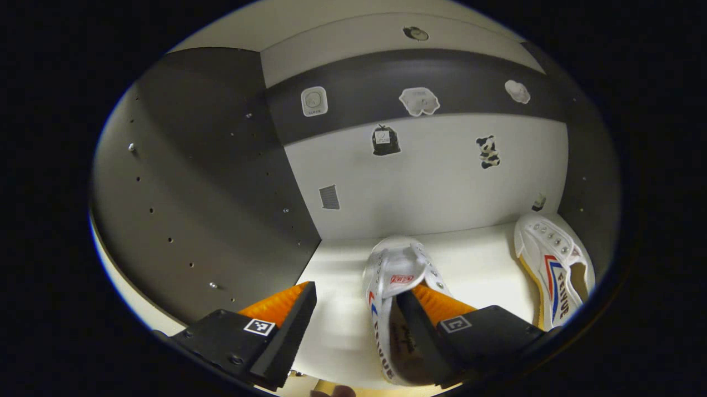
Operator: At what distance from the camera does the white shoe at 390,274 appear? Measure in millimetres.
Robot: 143 mm
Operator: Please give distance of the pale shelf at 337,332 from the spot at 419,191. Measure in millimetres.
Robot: 236 mm
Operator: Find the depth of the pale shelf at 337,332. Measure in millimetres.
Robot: 148 mm
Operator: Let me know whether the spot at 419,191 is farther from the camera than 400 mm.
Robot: nope
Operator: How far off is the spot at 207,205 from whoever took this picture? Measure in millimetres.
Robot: 127 mm
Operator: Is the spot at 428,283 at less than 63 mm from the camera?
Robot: nope
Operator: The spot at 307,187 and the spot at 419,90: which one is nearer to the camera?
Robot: the spot at 419,90
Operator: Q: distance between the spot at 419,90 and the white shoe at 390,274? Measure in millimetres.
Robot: 234 mm
